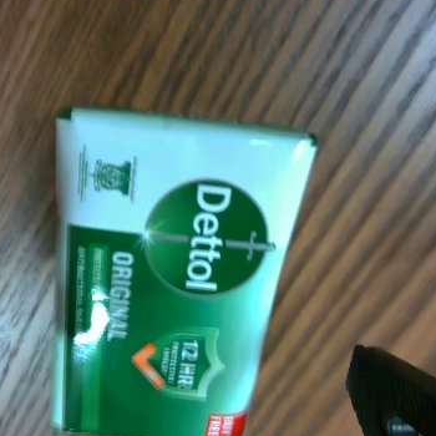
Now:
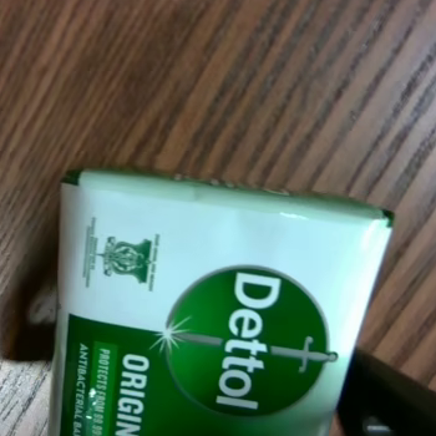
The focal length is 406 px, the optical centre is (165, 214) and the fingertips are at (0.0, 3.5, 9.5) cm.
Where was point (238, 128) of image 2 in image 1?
[200, 72]
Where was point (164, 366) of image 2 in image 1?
[145, 260]
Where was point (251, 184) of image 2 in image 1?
[211, 118]
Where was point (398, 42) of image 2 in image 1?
out of view
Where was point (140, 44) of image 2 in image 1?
out of view
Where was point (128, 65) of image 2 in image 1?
[105, 17]
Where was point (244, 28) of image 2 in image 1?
out of view
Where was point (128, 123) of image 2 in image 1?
[107, 69]
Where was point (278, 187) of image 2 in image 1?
[233, 119]
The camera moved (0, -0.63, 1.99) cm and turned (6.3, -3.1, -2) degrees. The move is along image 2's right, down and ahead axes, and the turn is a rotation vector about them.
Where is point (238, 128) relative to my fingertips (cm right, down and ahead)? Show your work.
In image 1: (200, 72)
Lens distortion: small
Corrected for the turn = (200, 72) rotated by (-6.3, 3.1, 2) degrees = (225, 121)
Parallax in x = 225 - 238 = -13 px
Pixels from centre = 225 - 165 = 60 px
Depth = (focal length * move right - pixels from centre * move ahead) / parallax = (406 * 0 - 60 * 1.99) / (-13) = (0 - 119.4) / (-13) = -119.4 / (-13) = 9.2 cm
Right of the camera = (x - centre x) * depth / focal length = (238 - 165) * 9.2 / 406 = 1.7 cm
Down from the camera = (y - centre y) * depth / focal length = (128 - 214) * 9.2 / 406 = -1.9 cm
Offset = (right, down, depth) - fingertips = (1.7, -1.9, 9.2) - (0.0, 3.5, 9.5) = (1.7, -5.4, -0.3) cm
Between the fingers? no
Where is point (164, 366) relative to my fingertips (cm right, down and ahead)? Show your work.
In image 1: (145, 260)
Lens distortion: small
Corrected for the turn = (145, 260) rotated by (-6.3, 3.1, 2) degrees = (164, 306)
Parallax in y = 306 - 366 = -60 px
Pixels from centre = 306 - 214 = 92 px
Depth = (focal length * move down - pixels from centre * move ahead) / parallax = (406 * (-0.63) - 92 * 1.99) / (-60) = (-255.78 - 183.08) / (-60) = -438.86 / (-60) = 7.3 cm
Right of the camera = (x - centre x) * depth / focal length = (164 - 165) * 7.3 / 406 = 0.0 cm
Down from the camera = (y - centre y) * depth / focal length = (366 - 214) * 7.3 / 406 = 2.7 cm
Offset = (right, down, depth) - fingertips = (0.0, 2.7, 7.3) - (0.0, 3.5, 9.5) = (0.0, -0.8, -2.2) cm
Between the fingers? maybe
